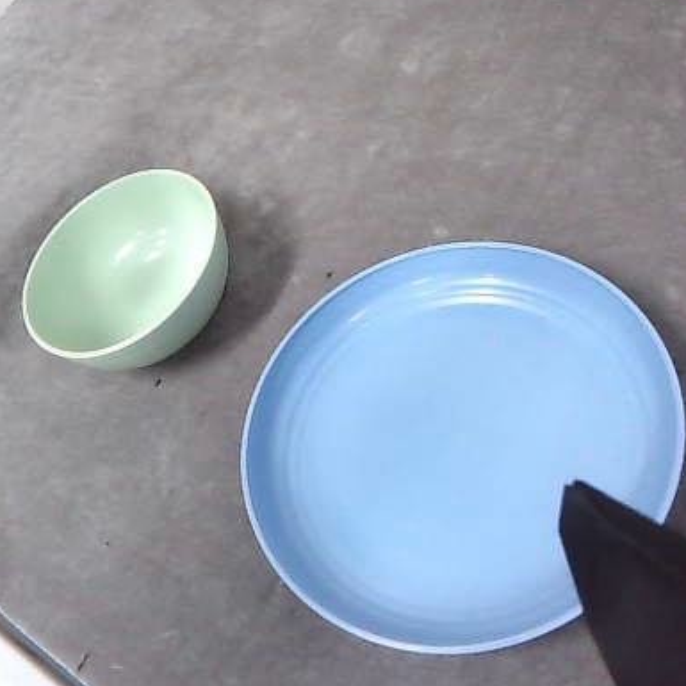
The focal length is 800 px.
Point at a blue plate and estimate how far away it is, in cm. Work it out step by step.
Position in the image: (471, 376)
Opposite edges: (315, 608), (603, 278)
Size in the image = √((603 - 315)² + (608 - 278)²) = 438 px
True size ≈ 19.4 cm
Depth = focal length · true size / size in the image = 800 · 19.4 / 438 = 35.4 cm
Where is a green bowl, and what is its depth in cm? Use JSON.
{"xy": [127, 275], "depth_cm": 54.3}
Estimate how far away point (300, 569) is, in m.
0.36
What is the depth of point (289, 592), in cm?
37.7
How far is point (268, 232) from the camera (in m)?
0.51
